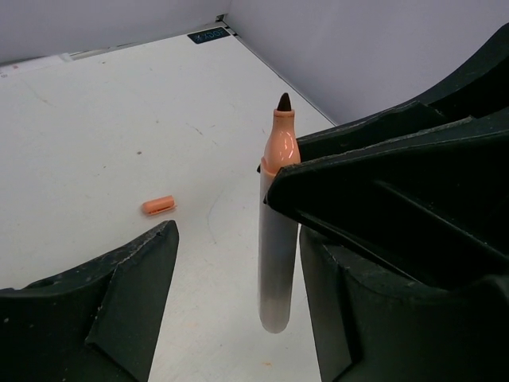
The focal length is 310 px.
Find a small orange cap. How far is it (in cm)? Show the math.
Location: (157, 205)
Edges: (141, 210), (174, 201)
Size in the image = sqrt((174 - 141)^2 + (210 - 201)^2) = 34 px
Actual size ≈ 4.5 cm
Depth = focal length * actual size / size in the image = 310 * 4.5 / 34 = 41.0 cm
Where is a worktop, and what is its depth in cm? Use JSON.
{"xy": [96, 127], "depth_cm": 47.2}
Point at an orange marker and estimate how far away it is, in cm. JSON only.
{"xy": [278, 263], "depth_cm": 12.5}
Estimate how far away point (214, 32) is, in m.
0.713
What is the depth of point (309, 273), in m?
0.122
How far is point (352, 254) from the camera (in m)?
0.101
